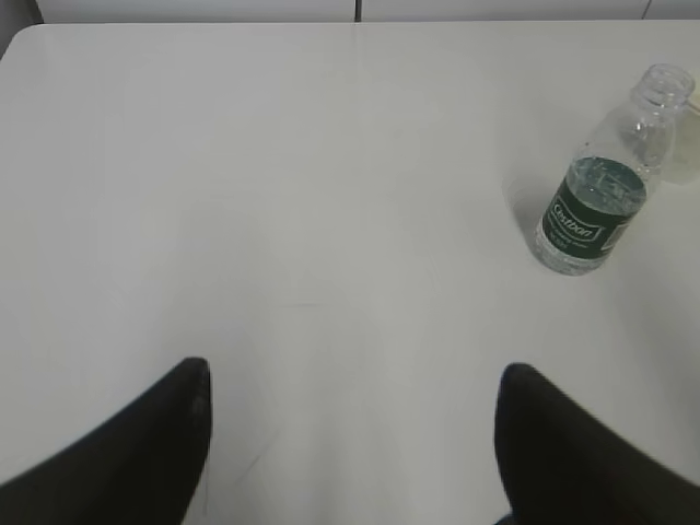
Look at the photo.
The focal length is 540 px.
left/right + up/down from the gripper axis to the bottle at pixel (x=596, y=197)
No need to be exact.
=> Right by 17 centimetres and down by 3 centimetres.
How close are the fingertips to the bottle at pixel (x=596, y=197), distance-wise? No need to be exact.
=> Approx. 31 centimetres.
